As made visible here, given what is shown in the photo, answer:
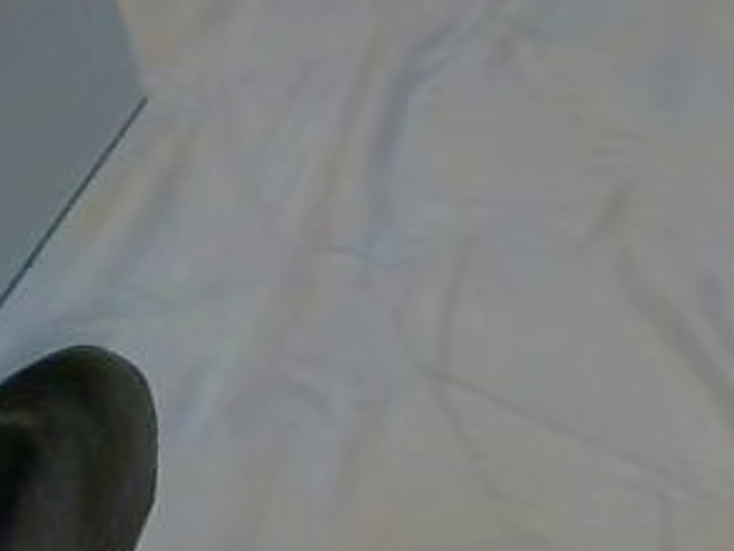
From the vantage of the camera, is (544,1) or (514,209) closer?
(514,209)

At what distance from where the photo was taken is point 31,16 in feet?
0.93

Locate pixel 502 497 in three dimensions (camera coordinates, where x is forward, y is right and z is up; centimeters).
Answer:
(21.9, 3.0, -4.9)

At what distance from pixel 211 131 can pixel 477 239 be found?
10.0 cm

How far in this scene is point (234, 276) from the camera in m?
0.28

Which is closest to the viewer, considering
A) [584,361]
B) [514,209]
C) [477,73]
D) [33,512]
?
[33,512]

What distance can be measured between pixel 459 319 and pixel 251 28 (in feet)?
0.55

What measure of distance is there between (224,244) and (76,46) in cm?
7.7

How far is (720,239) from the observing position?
0.27 meters

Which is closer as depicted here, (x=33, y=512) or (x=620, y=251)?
(x=33, y=512)

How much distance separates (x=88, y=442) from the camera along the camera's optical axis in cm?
8.7

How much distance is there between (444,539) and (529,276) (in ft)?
0.27

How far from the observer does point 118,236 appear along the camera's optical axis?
29.4 centimetres

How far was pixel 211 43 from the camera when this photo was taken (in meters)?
0.37

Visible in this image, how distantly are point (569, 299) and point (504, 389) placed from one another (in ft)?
0.11

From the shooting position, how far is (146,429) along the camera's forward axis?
105 mm

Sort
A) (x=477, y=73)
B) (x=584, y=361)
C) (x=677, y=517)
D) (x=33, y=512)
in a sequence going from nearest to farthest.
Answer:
1. (x=33, y=512)
2. (x=677, y=517)
3. (x=584, y=361)
4. (x=477, y=73)

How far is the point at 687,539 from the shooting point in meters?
0.21

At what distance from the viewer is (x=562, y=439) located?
0.749 ft

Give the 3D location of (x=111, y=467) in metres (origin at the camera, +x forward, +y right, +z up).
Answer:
(0.093, -0.023, -0.017)

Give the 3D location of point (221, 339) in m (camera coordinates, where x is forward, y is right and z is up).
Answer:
(0.261, -0.037, -0.017)

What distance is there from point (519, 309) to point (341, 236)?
0.06 meters

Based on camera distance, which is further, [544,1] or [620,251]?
[544,1]
